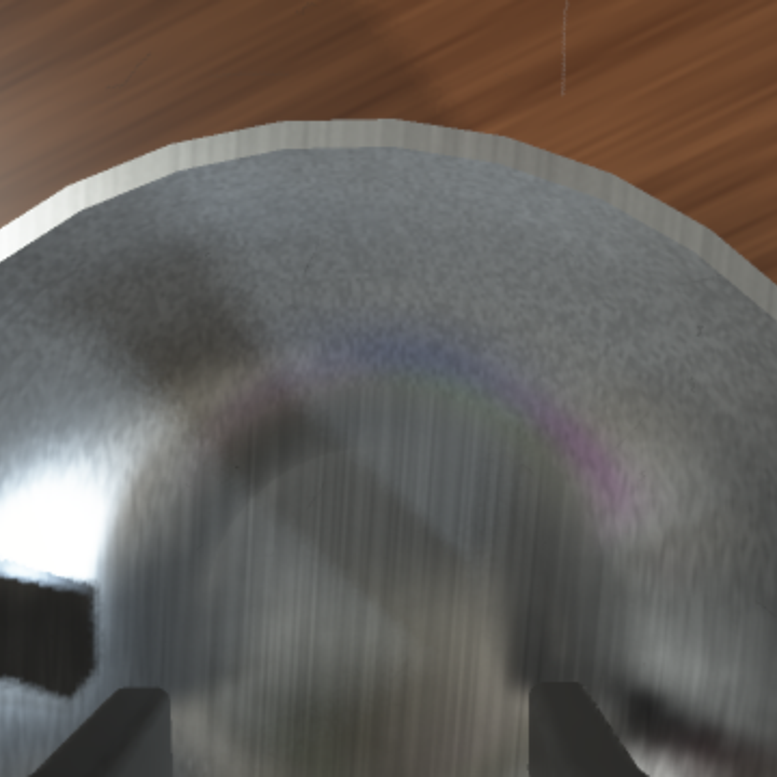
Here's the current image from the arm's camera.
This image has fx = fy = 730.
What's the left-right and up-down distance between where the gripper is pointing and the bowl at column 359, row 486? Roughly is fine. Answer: Right by 0 centimeters; up by 3 centimeters.
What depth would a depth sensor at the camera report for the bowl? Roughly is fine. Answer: 12 centimeters.
